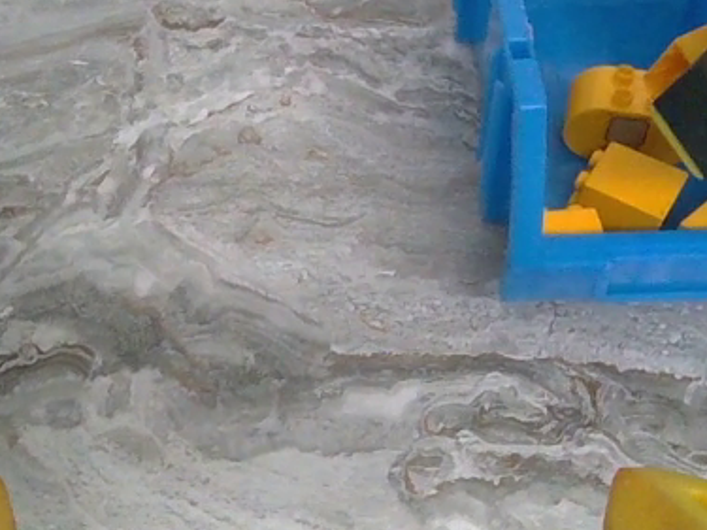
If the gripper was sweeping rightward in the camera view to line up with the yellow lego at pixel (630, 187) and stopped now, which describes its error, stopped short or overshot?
stopped short

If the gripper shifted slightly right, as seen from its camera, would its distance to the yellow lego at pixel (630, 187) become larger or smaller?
smaller

